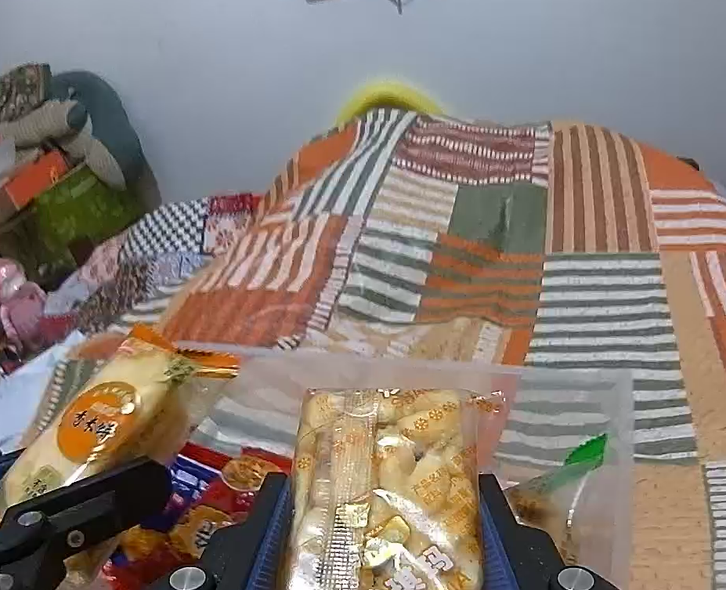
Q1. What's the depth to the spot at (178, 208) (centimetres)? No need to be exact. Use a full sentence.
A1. From where the picture was taken, the spot at (178, 208) is about 100 centimetres away.

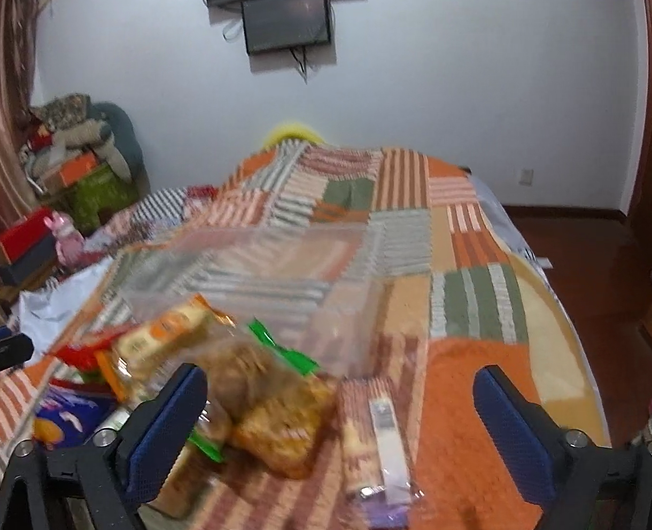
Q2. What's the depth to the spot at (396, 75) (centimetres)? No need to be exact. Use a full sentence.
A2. From where the picture was taken, the spot at (396, 75) is about 136 centimetres away.

